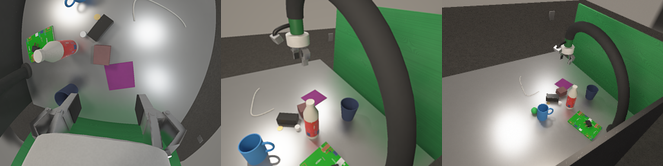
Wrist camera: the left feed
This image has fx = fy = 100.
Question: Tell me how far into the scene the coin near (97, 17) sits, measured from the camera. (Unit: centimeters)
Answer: 28.6

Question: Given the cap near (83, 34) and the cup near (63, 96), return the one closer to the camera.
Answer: cap

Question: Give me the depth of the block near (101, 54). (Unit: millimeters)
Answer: 308

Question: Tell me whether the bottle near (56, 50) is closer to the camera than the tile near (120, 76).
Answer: yes

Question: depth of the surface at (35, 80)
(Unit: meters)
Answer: 0.417

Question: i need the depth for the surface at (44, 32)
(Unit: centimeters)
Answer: 30.4

